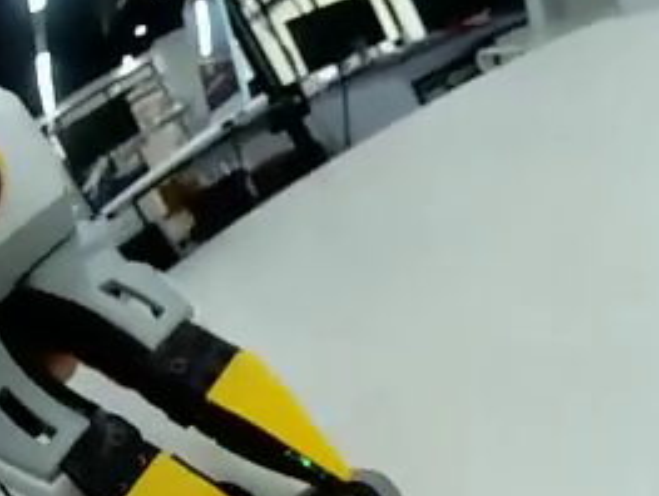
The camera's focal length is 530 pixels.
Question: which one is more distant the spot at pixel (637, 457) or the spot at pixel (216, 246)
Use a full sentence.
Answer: Looking at the spot at pixel (637, 457) and the spot at pixel (216, 246), the one further back is the spot at pixel (216, 246).

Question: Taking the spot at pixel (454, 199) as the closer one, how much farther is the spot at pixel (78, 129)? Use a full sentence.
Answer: Relative to the camera, the spot at pixel (78, 129) is deeper than the spot at pixel (454, 199) by 278.6 centimetres.

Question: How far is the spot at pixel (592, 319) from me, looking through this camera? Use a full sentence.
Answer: The picture puts the spot at pixel (592, 319) at a depth of 18.2 centimetres.

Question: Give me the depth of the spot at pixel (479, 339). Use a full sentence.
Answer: The picture puts the spot at pixel (479, 339) at a depth of 20.7 centimetres.

